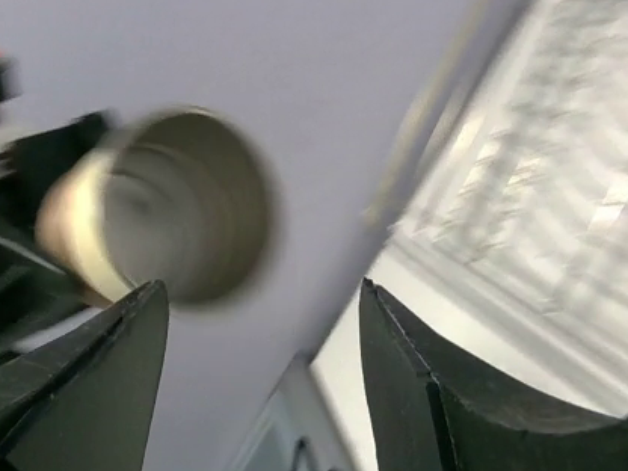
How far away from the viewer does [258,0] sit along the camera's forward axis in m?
0.618

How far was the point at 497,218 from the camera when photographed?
61.6 cm

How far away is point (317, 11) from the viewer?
641mm

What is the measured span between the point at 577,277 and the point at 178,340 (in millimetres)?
494

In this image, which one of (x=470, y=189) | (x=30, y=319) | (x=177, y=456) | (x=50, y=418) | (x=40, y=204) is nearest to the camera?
(x=50, y=418)

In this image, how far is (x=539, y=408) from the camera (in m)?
0.074

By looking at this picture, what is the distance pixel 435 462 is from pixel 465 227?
600mm

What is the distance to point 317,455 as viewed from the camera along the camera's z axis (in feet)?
2.395

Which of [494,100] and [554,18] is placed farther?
[494,100]

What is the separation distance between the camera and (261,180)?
0.208m

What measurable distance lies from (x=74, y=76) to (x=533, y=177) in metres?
0.474

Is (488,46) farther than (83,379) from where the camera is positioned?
Yes

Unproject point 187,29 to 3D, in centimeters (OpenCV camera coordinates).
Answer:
(-13.2, -21.6, 60.9)

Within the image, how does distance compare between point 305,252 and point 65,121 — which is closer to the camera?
point 65,121

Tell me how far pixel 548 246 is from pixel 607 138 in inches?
4.24

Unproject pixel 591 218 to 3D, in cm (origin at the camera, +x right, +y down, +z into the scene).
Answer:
(23.7, -1.5, 52.0)

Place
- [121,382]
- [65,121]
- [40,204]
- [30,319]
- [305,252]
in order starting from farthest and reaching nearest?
[305,252], [65,121], [40,204], [30,319], [121,382]

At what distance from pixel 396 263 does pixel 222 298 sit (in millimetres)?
548

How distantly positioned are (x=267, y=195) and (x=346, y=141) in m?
0.525

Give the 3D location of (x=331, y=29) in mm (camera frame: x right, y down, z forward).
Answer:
(19, -229, 654)

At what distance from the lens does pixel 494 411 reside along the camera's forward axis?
7.3cm

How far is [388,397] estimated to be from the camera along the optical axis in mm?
106

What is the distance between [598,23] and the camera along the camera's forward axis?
22.99 inches
